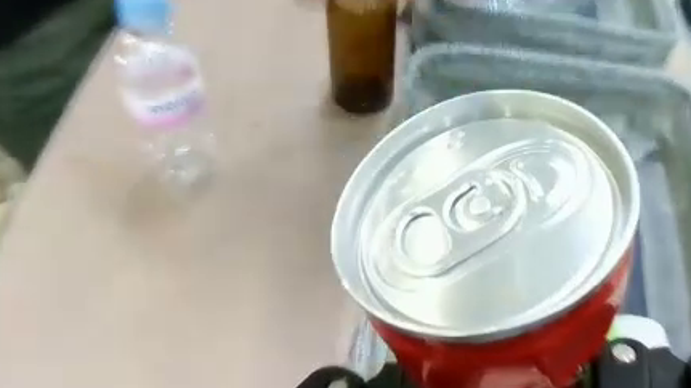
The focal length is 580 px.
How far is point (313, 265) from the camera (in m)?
0.40
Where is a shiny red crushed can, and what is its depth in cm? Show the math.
Location: (483, 223)
Edges: (378, 331), (626, 153)
Span in the image = sqrt((626 - 378)^2 + (331 - 153)^2) = 305 px
Actual span ≈ 4.9 cm
Depth = focal length * actual span / span in the image = 580 * 4.9 / 305 = 9.3 cm
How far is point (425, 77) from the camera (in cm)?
43.0
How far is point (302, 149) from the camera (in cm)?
46.2
